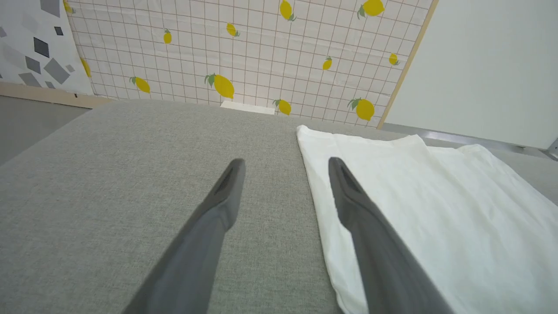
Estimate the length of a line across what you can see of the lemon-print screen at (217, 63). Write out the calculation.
True size ≈ 126.7 cm
Edge pixels: (88, 63), (407, 63)
Apparent size = 407 - 88 = 319 px
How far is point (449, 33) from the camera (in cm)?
84.8
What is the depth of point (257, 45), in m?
0.786
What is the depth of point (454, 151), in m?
0.368
